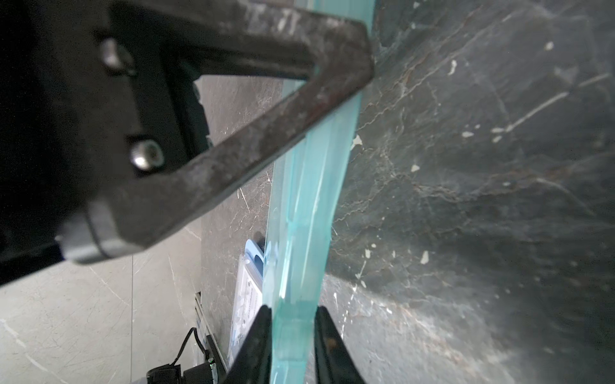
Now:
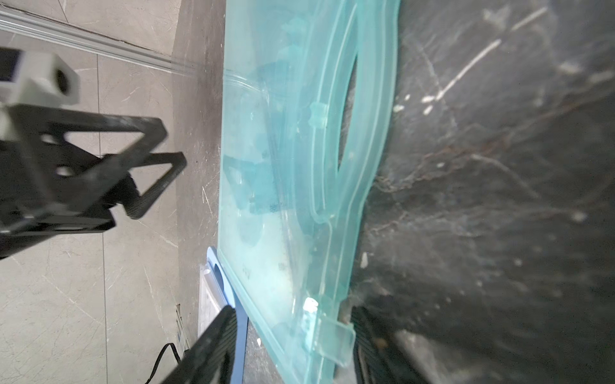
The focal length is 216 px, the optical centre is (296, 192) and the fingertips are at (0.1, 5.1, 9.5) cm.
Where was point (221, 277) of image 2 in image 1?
[261, 267]
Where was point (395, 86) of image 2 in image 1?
[466, 116]
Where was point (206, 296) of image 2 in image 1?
[248, 283]
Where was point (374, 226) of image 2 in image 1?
[437, 229]
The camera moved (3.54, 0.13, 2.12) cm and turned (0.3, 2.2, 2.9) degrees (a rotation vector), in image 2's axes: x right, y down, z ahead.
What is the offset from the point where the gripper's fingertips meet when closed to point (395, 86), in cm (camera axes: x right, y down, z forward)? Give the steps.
Same point in image 1: (466, 116)
Lens distortion: small
Corrected for the turn = (466, 116) rotated by (-0.3, -2.2, -2.9) degrees = (449, 111)
Disparity in x = 449 - 395 = 54 px
Pixels from centre = 449 - 296 = 153 px
Depth = (focal length * move right - pixels from centre * move ahead) / disparity = (216 * 3.54 - 153 * 2.12) / 54 = (764.64 - 324.36) / 54 = 440.28 / 54 = 8.2 cm
Right of the camera: about 3.8 cm
Down from the camera: about -3.8 cm
From the fingertips = (right, down, depth) - fingertips = (3.8, -3.8, 8.2) - (0.1, 5.1, 9.5) = (3.7, -8.9, -1.3) cm
Between the fingers? no
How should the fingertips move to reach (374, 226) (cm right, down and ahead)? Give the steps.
Same point in image 1: (437, 229)
Lens distortion: small
Corrected for the turn = (437, 229) rotated by (-0.3, -2.2, -2.9) degrees = (427, 222)
Disparity in x = 427 - 374 = 53 px
Pixels from centre = 427 - 296 = 131 px
Depth = (focal length * move right - pixels from centre * move ahead) / disparity = (216 * 3.54 - 131 * 2.12) / 53 = (764.64 - 277.72) / 53 = 486.92 / 53 = 9.2 cm
Right of the camera = (x - centre x) * depth / focal length = (374 - 296) * 9.2 / 216 = 3.3 cm
Down from the camera = (y - centre y) * depth / focal length = (226 - 192) * 9.2 / 216 = 1.4 cm
From the fingertips = (right, down, depth) - fingertips = (3.3, 1.4, 9.2) - (0.1, 5.1, 9.5) = (3.2, -3.7, -0.3) cm
Between the fingers? no
